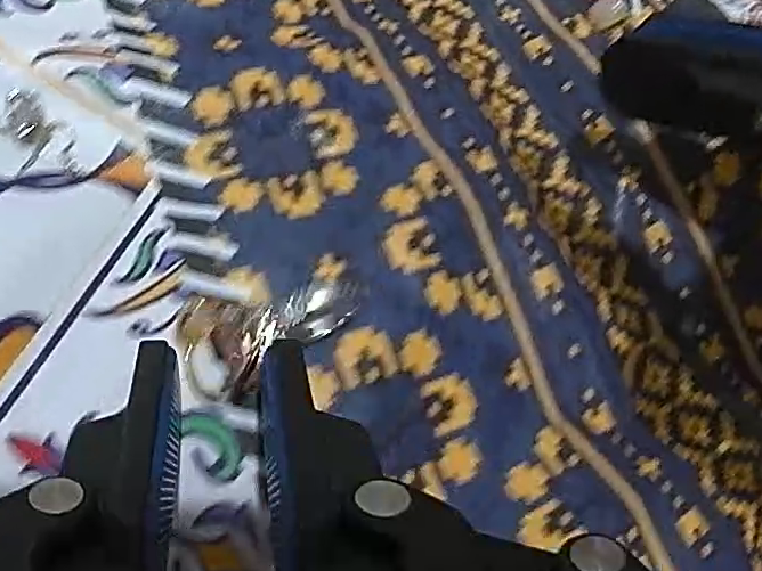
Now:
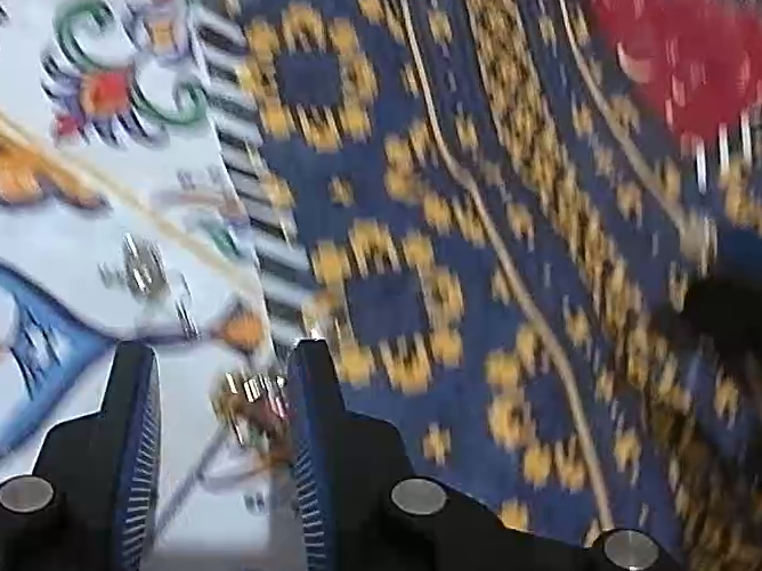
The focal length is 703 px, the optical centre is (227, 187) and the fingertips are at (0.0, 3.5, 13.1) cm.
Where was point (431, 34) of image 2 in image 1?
out of view
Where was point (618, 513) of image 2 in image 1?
[544, 349]
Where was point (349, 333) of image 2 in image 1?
[234, 169]
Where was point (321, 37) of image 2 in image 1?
out of view
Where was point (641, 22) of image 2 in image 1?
out of view
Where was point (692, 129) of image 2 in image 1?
out of view
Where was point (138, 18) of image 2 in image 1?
out of view
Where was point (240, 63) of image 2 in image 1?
out of view
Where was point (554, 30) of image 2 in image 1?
out of view
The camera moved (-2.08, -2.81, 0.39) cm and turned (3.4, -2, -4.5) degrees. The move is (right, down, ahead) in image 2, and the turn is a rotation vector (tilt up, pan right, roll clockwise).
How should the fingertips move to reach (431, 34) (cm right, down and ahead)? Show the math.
Match in image 1: out of view, so can't triangulate
Depth by eye ~ 21.5 cm
Right of the camera ~ 6.6 cm
Down from the camera ~ -4.9 cm
From the fingertips = (right, down, depth) - fingertips = (6.6, -4.9, 21.5) - (0.0, 3.5, 13.1) = (6.6, -8.4, 8.4) cm
Would closing now pinch that exact spot? no
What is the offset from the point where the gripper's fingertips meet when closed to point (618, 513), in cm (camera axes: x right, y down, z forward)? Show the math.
Match in image 1: (544, 349)
Lens distortion: too large to triangulate
Depth by eye ~ 13.8 cm
Right of the camera ~ 9.5 cm
Down from the camera ~ 7.9 cm
From the fingertips = (right, down, depth) - fingertips = (9.5, 7.9, 13.8) - (0.0, 3.5, 13.1) = (9.5, 4.4, 0.7) cm
Would closing now pinch that exact spot? no
